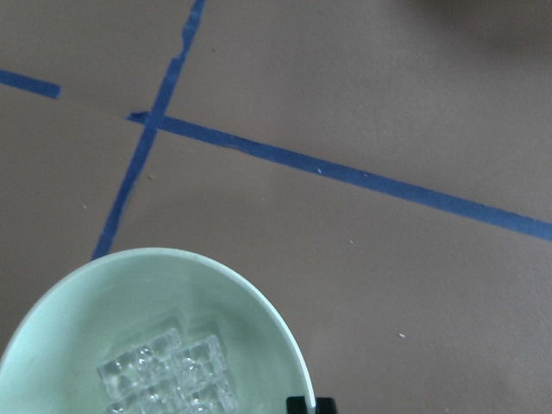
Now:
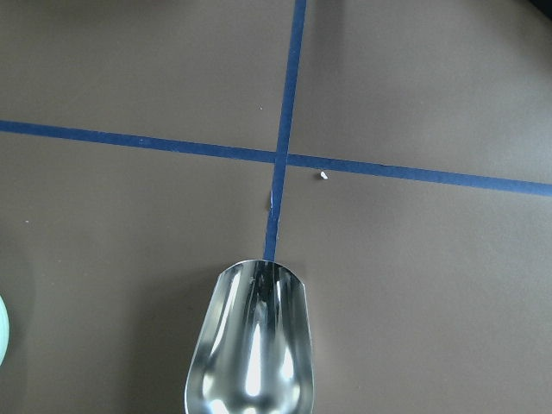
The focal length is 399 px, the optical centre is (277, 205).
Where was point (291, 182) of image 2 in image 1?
out of view
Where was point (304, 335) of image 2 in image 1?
out of view
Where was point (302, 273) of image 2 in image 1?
out of view
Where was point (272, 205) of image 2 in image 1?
out of view
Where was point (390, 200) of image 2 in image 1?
out of view
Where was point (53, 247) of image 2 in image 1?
[429, 371]
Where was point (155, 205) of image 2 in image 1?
out of view
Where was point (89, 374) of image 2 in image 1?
out of view
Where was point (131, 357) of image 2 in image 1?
out of view
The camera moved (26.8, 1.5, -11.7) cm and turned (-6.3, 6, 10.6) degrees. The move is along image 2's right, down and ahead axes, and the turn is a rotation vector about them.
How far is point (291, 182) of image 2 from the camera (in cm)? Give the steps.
In image 1: out of view, so can't triangulate
Depth by eye: about 34.7 cm
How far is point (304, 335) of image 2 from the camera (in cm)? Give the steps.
In image 1: out of view, so can't triangulate
Depth by eye: about 32.5 cm
